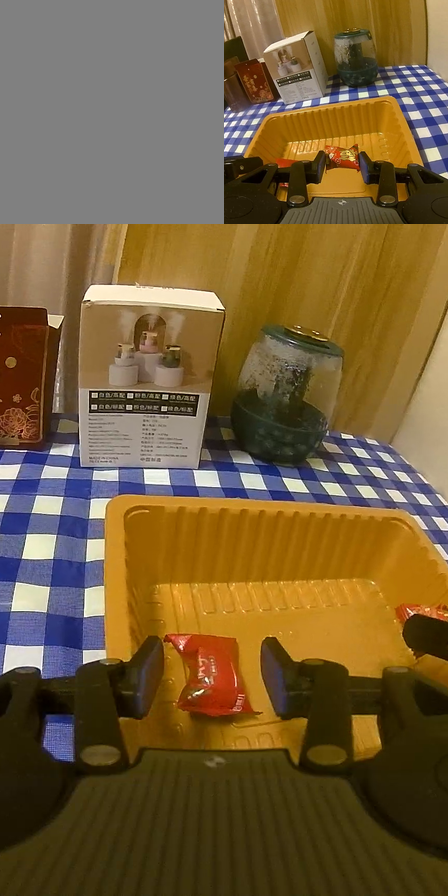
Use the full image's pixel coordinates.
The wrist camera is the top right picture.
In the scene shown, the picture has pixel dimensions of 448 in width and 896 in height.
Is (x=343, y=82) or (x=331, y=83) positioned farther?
(x=331, y=83)

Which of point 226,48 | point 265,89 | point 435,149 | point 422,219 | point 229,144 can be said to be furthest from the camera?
point 226,48

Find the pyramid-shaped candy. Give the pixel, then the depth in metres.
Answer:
[344,157], 0.128 metres

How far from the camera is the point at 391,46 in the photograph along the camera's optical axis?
486 mm

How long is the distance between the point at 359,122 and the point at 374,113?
33mm

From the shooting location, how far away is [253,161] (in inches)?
6.43

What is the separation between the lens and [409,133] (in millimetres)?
195

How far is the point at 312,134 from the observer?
314mm

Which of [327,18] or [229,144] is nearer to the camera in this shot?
[229,144]

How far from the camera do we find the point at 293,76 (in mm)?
415

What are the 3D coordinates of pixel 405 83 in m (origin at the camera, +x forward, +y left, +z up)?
(0.423, -0.208, 0.087)

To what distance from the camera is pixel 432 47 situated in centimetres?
44.0

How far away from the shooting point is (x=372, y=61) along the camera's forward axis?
40.6 centimetres

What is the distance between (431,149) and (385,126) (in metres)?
0.099

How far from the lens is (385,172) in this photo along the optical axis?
77 millimetres

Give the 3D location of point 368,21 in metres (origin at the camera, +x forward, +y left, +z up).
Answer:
(0.437, -0.103, 0.299)

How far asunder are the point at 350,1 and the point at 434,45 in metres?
0.323

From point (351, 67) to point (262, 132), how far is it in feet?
0.925
